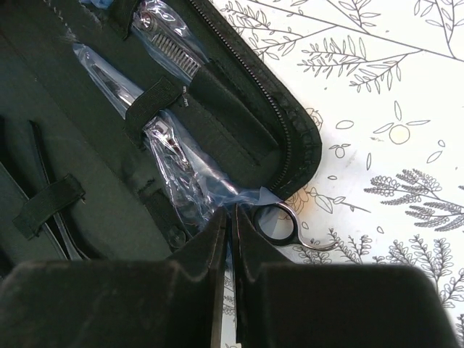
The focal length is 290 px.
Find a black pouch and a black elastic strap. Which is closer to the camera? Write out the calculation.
Black pouch: pixel (243, 119), depth ~ 14.5 cm
Black elastic strap: pixel (65, 191), depth ~ 17.3 cm
Depths: 14.5 < 17.3
Answer: black pouch
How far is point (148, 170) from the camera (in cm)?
16.5
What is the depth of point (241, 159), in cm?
15.1
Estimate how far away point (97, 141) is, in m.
0.171
